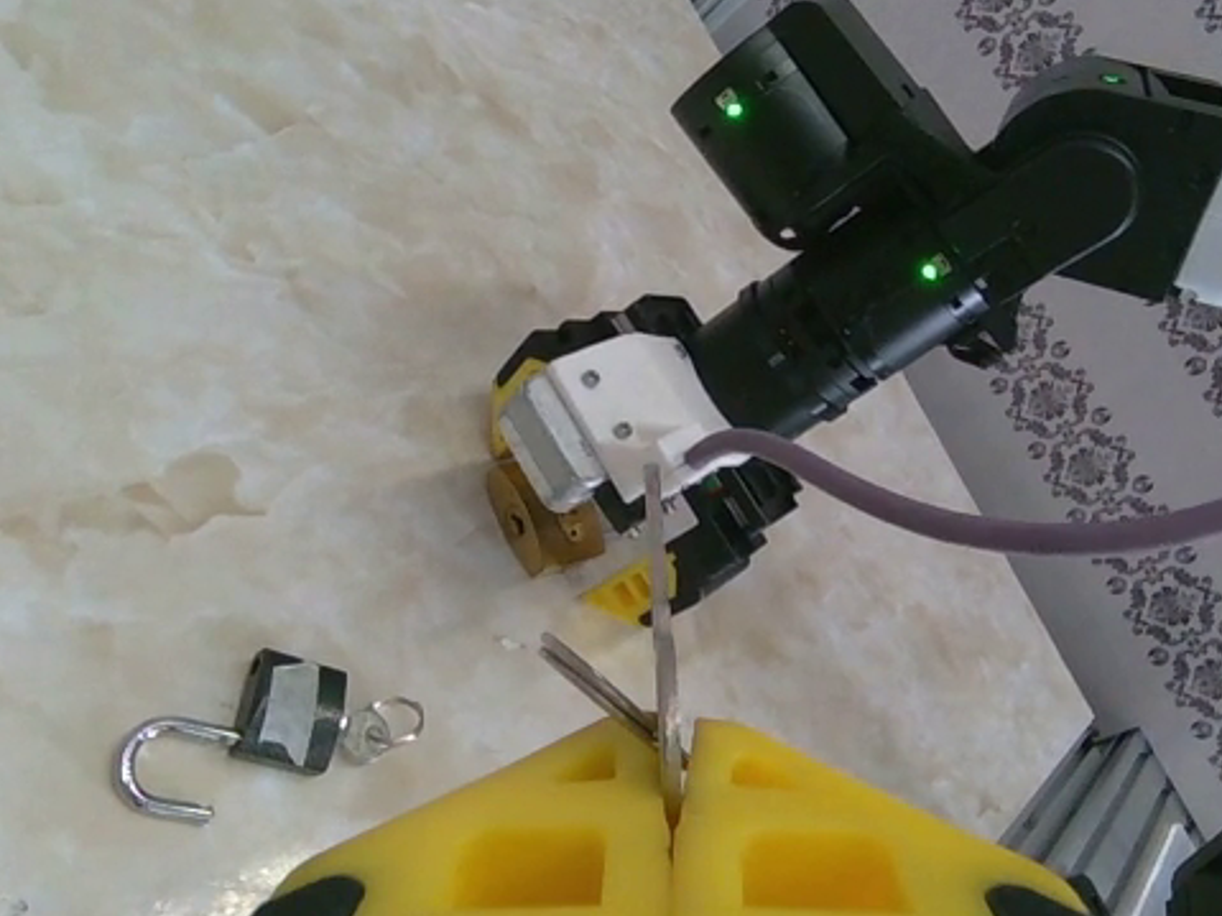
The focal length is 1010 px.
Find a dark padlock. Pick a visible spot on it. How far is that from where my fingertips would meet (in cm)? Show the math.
Where the fingertips would meet: at (675, 775), depth: about 9.4 cm
Dark padlock: at (289, 718), depth: about 29.7 cm
Forward = object depth - fingertip depth = 29.7 - 9.4 = 20.3 cm
Right of the fingertips: about -11.3 cm
Down from the fingertips: about 5.8 cm
Total distance = sqrt(forward^2 + right^2 + down^2) = sqrt(20.3^2 + (-11.3)^2 + 5.8^2) = 23.9 cm
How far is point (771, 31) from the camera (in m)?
0.327
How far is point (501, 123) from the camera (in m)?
0.569
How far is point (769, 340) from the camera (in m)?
0.356
